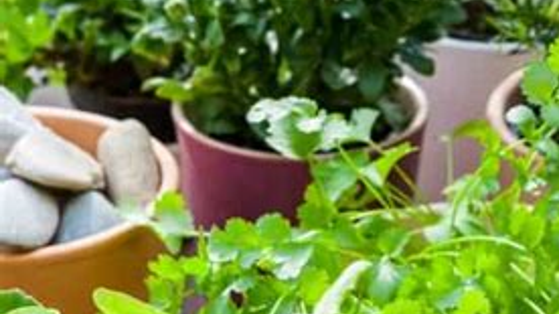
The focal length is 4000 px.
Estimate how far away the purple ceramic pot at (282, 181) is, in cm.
239.3
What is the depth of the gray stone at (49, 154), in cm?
225.0
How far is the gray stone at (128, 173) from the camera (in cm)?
230.3
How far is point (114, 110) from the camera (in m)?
2.596
